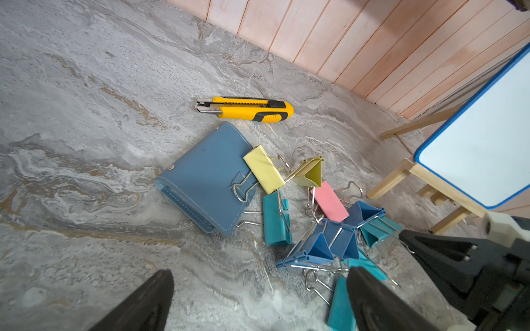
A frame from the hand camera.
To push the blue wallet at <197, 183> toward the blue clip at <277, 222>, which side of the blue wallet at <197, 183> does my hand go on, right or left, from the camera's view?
left
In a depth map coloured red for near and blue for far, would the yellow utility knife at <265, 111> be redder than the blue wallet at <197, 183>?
no
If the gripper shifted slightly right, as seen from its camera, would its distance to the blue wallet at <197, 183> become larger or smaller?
larger
